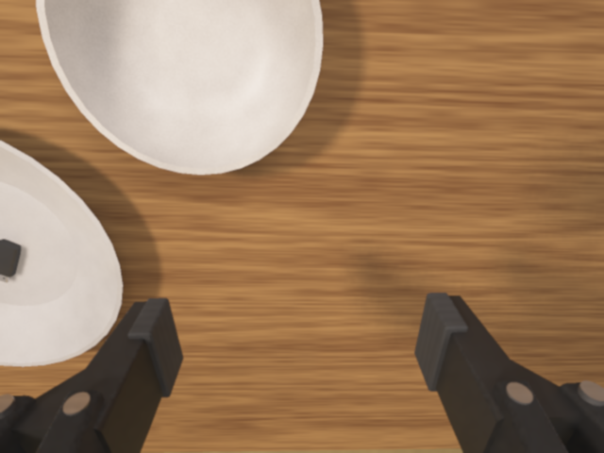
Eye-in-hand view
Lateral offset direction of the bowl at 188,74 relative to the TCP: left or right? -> left
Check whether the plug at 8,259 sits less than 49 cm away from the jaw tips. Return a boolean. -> true
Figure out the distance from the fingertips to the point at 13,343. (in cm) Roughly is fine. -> 24
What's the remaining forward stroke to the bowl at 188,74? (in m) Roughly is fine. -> 0.11
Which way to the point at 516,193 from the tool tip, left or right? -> right
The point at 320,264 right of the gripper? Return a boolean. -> true
